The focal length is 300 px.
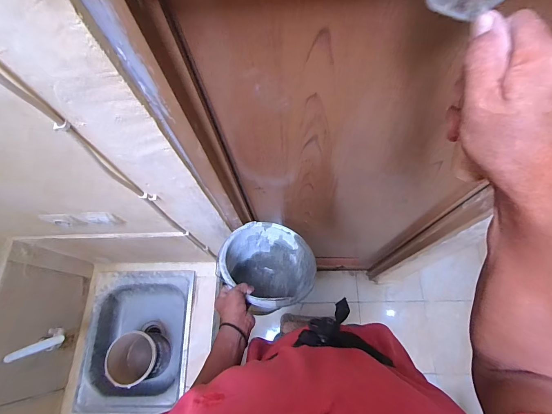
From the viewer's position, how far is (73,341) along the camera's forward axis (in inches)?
43.26

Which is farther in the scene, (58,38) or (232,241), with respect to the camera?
(232,241)

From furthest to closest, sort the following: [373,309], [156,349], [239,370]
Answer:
[373,309], [156,349], [239,370]

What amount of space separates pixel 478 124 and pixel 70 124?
1.521ft

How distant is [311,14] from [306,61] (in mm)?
63

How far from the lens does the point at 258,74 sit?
0.415 m

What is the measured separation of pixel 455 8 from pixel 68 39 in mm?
338

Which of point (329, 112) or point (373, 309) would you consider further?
point (373, 309)

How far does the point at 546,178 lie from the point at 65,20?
0.414 m

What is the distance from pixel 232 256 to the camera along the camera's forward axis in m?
0.811

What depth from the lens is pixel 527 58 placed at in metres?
0.201

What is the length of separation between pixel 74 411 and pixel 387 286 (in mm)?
1621

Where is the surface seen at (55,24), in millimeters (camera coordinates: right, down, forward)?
(-199, -165, 272)

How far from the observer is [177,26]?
0.337 metres

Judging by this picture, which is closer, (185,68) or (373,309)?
(185,68)

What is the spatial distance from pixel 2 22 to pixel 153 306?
1189mm

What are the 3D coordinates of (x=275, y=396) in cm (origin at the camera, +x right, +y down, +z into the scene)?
(0.0, 17.9, 28.4)

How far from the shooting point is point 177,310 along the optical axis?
130.2 cm

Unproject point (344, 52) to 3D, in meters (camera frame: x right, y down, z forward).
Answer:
(0.085, -0.192, 0.375)

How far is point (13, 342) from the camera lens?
3.024 feet

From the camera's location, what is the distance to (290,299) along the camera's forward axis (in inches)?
28.20

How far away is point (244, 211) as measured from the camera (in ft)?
2.742

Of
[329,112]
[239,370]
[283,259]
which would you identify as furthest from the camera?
[283,259]
